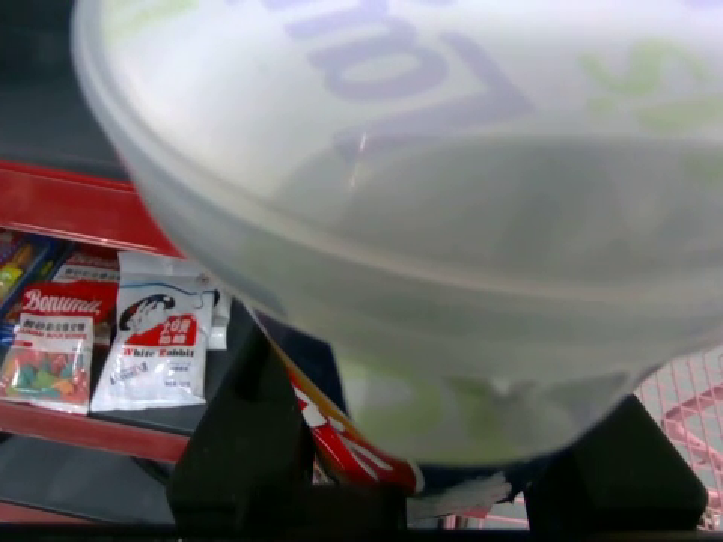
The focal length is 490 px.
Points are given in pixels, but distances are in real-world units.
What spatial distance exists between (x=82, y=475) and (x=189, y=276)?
531 millimetres

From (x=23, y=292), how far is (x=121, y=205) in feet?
1.683

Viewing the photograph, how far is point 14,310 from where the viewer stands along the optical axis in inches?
25.68

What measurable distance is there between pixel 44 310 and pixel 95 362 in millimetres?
98

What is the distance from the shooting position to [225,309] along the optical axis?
0.675 metres

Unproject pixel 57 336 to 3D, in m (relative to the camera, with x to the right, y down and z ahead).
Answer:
(-0.384, 0.083, 0.621)

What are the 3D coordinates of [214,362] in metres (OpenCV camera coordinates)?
(-0.195, 0.121, 0.651)

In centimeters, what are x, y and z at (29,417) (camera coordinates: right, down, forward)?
(-40.9, 18.1, 60.5)

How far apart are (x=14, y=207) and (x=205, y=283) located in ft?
1.312

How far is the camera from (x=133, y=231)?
28.0cm

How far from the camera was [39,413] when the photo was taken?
0.600 meters

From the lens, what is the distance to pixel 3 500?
89.3cm

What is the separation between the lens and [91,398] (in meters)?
0.609

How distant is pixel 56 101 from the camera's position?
31.5 cm

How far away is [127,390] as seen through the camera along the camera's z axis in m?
0.606

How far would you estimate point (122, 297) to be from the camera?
65.0 cm
